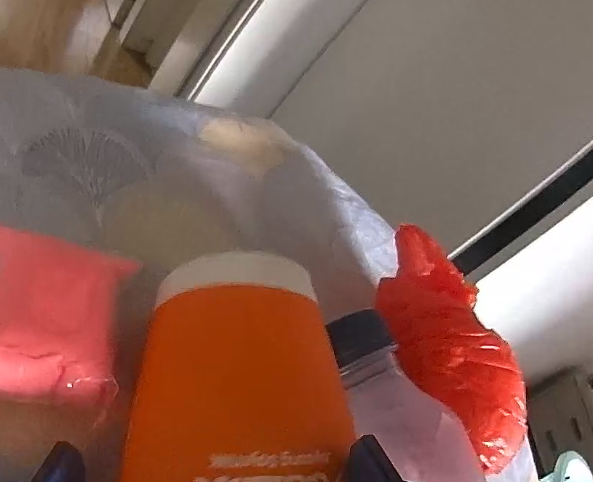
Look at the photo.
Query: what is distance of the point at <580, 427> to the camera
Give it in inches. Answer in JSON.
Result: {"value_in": 65.3}
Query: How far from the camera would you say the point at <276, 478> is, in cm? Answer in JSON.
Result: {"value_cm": 9.4}
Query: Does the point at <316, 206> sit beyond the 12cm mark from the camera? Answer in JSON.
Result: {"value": true}
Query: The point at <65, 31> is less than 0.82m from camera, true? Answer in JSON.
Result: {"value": false}
